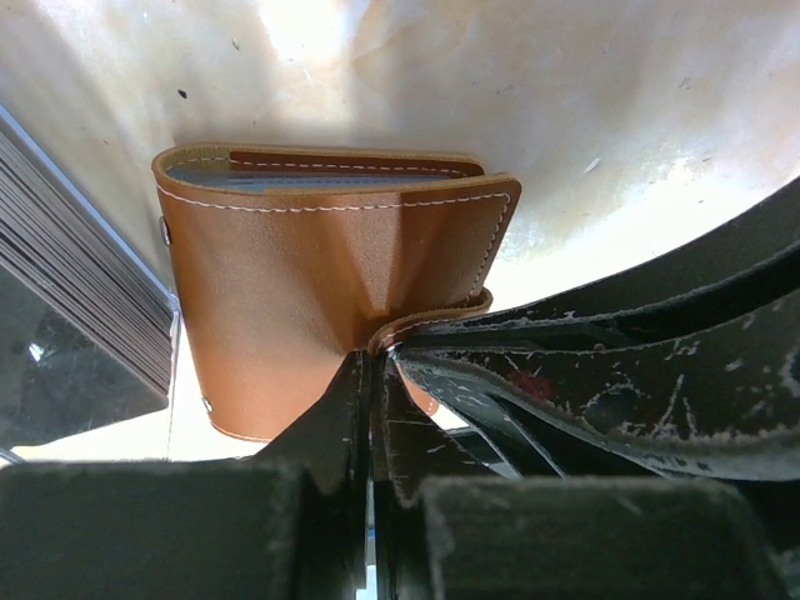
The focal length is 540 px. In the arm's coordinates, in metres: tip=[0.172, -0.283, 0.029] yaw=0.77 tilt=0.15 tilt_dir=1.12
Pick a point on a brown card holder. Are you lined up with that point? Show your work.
Brown card holder: at (335, 243)
Spot straight below the gripper: (359, 312)
Error right in the image ≈ -0.007 m
Error up in the image ≈ 0.043 m
Image right, in the arm's axes = (cos(yaw), sin(yaw)) = (cos(0.77), sin(0.77)) = (0.718, 0.696)
Image up, in the arm's axes = (-sin(yaw), cos(yaw)) = (-0.696, 0.718)
Move = error right × image right + error up × image up = -0.007 × (0.718, 0.696) + 0.043 × (-0.696, 0.718) = (-0.035, 0.026) m
Target = tip + move = (0.172, -0.283) + (-0.035, 0.026) = (0.137, -0.257) m
Length of the move = √((-0.035)² + 0.026²) = 0.044 m
Lined up (within 0.02 m)? 0.044 ≥ 0.02, so no
